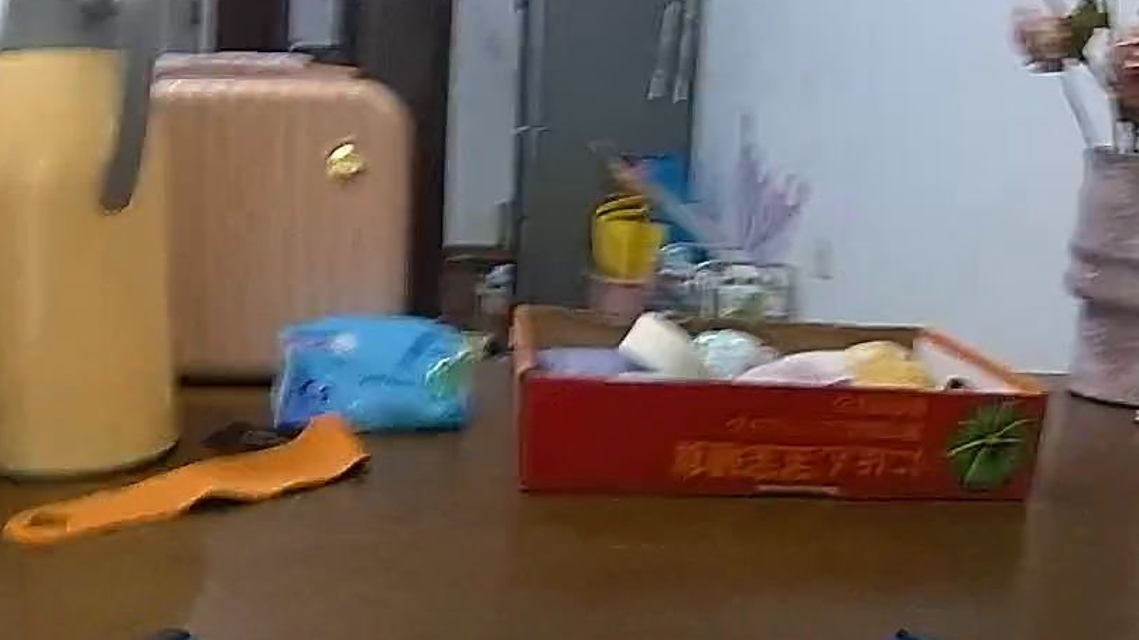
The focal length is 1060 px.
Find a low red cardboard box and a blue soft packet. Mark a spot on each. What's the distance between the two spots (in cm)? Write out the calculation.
Low red cardboard box: pixel (779, 448), depth ≈ 59.6 cm
Blue soft packet: pixel (376, 373), depth ≈ 69.9 cm
Offset in the image plane ≈ 25.0 cm
Depth offset = 69.9 - 59.6 = 10.3 cm
Straight-line distance = √(offset in the image plane² + depth offset²) = √(25.0² + 10.3²) = 27.0 cm
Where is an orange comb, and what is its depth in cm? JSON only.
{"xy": [192, 498], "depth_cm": 55.2}
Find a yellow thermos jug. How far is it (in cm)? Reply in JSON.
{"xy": [65, 229], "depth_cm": 54.1}
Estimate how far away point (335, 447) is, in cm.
63.1
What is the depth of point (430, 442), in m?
0.684
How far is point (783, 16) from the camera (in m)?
2.497
